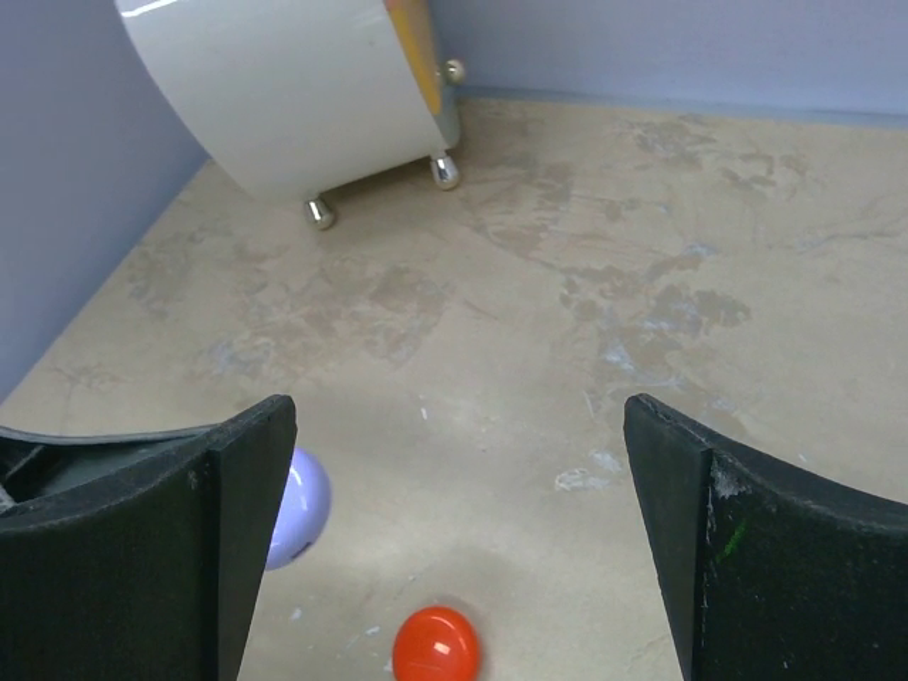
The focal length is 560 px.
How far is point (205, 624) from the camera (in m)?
0.097
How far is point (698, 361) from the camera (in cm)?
35.7
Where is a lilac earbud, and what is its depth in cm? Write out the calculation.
Location: (304, 511)
Edges: (290, 562), (316, 460)
Span in pixels = √((316 − 290)² + (562 − 460)²) = 105 px
Real span ≈ 4.0 cm
Distance from the camera = focal length × real span ÷ span in pixels = 560 × 4.0 ÷ 105 = 21.3 cm
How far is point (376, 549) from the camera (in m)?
0.355
